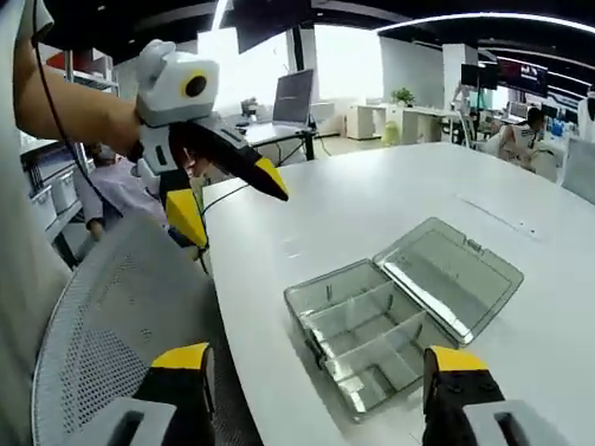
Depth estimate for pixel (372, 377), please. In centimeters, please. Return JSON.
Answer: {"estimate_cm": 20.5}
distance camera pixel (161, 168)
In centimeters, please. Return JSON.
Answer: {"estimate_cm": 17.6}
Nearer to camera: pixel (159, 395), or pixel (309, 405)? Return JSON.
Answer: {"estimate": "pixel (159, 395)"}
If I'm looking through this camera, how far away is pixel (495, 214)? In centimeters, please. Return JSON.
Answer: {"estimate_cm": 44.3}
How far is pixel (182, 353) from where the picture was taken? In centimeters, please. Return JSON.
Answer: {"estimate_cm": 8.9}
